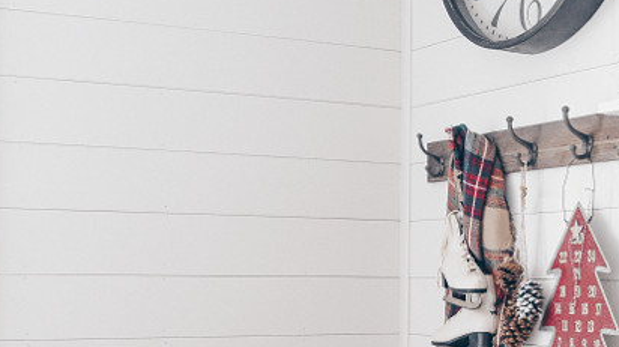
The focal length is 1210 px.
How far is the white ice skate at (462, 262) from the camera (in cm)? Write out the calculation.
Opposite edges: (446, 217), (489, 299)
Real span ≈ 20.2 cm
Span in pixels = √((489 − 446)² + (299 − 217)²) = 93 px
Distance from the camera = focal length × real span ÷ span in pixels = 1210 × 20.2 ÷ 93 = 262.8 cm
